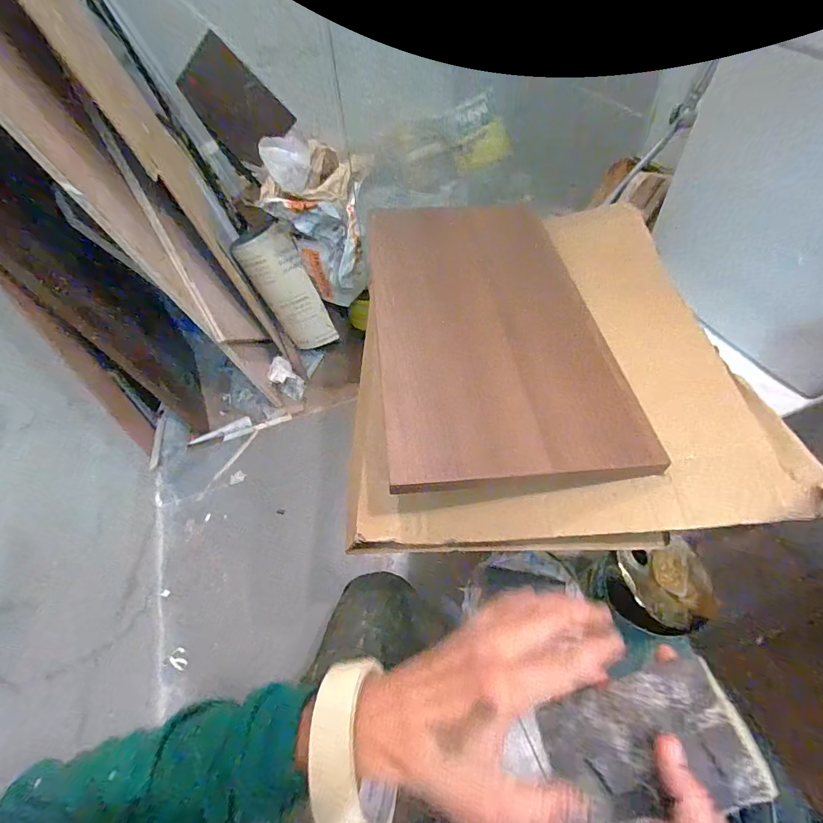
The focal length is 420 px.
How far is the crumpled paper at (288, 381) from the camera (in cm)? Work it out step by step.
Endpoints: (270, 364), (303, 394)
Real span ≈ 12.6 cm
Span in the image = √((303 − 270)² + (394 − 364)²) = 45 px
Distance = focal length × real span ÷ span in the image = 420 × 12.6 ÷ 45 = 117.6 cm
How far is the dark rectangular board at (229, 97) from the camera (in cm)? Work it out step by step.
Endpoints: (198, 45), (285, 135)
Real span ≈ 38.5 cm
Span in the image = √((285 − 198)² + (135 − 45)²) = 125 px
Distance = focal length × real span ÷ span in the image = 420 × 38.5 ÷ 125 = 129.4 cm
